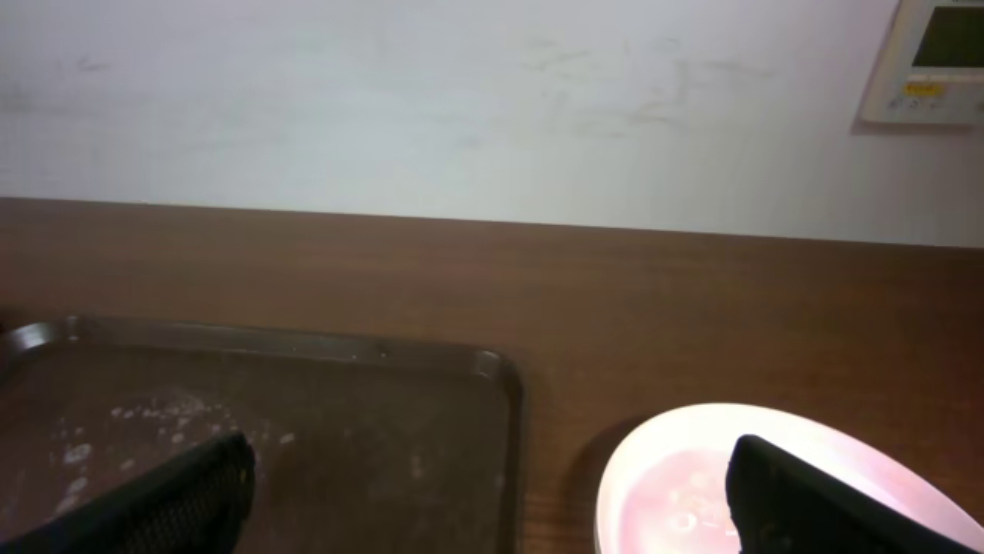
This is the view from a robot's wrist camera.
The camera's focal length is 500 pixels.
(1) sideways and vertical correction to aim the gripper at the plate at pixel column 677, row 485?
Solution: 10.6 cm to the right; 15.2 cm down
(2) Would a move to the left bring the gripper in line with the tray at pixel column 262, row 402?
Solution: yes
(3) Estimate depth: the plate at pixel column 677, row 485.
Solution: 27.9 cm
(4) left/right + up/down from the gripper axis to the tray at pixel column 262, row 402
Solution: 15.7 cm to the left; 15.1 cm down
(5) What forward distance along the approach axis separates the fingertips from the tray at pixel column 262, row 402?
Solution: 20.2 cm
